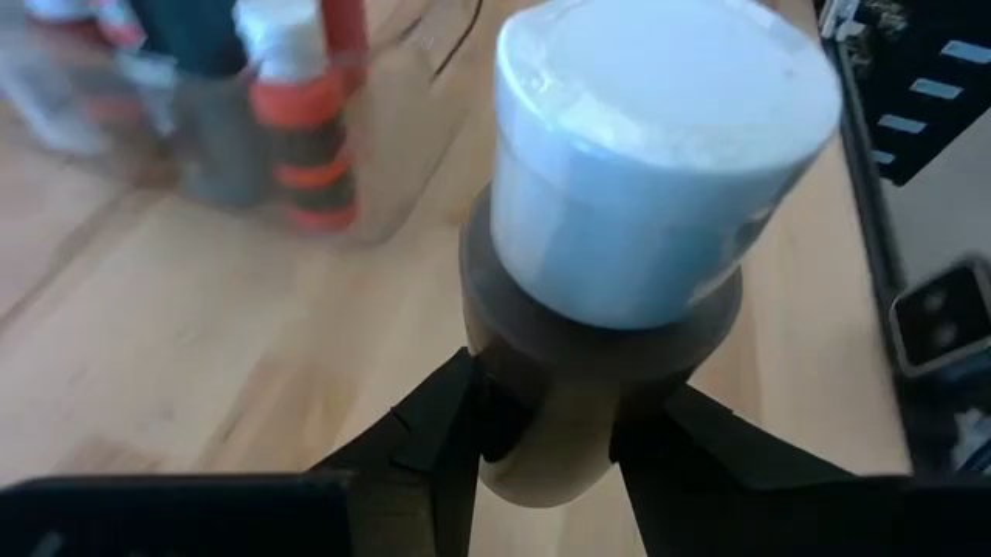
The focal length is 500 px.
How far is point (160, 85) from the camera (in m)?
0.192
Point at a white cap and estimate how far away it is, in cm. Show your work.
Location: (281, 23)
Edge pixels: (243, 41), (324, 41)
Apparent size = 324 − 243 = 81 px
Actual size ≈ 2.6 cm
Distance from the camera = focal length × actual size ÷ apparent size = 500 × 2.6 ÷ 81 = 16.0 cm
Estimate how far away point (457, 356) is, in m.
0.102
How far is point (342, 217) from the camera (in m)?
0.243
